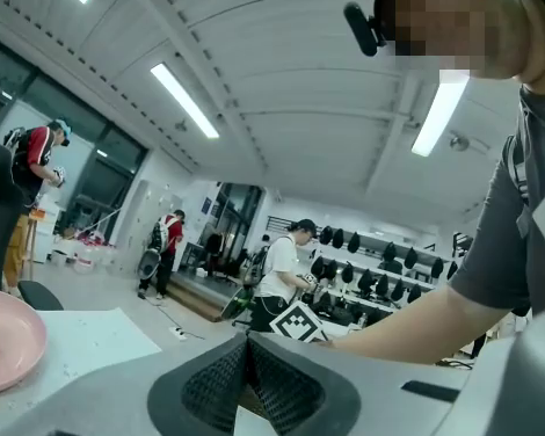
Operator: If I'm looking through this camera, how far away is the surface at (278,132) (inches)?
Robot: About 100.4 in
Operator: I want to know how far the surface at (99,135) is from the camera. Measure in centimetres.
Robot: About 214.1 cm
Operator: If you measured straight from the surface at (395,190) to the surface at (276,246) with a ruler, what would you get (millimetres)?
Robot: About 2642 mm
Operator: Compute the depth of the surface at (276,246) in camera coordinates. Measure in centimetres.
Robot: About 149.6 cm
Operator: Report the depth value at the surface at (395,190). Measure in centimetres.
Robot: About 287.5 cm
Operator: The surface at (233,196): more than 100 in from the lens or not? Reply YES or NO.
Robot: YES
